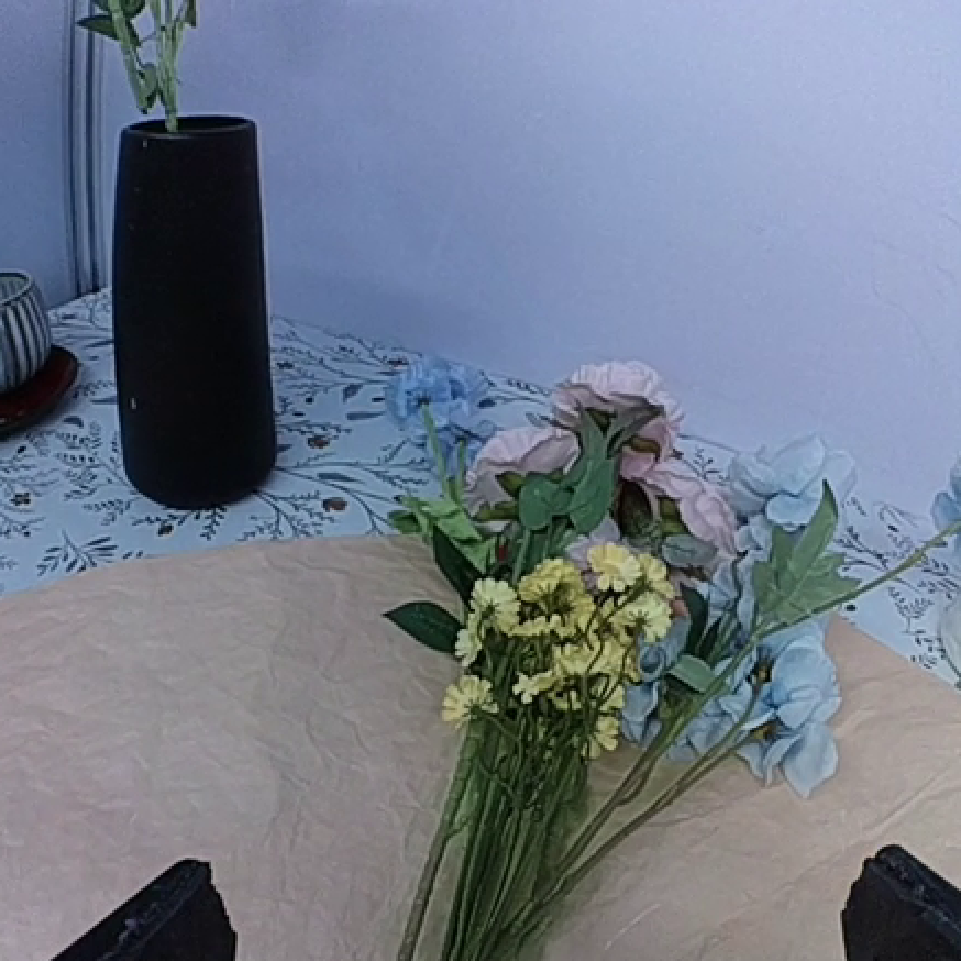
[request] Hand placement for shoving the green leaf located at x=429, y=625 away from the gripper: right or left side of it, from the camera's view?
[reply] Right
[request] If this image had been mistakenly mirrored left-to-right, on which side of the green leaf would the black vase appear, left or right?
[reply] Right
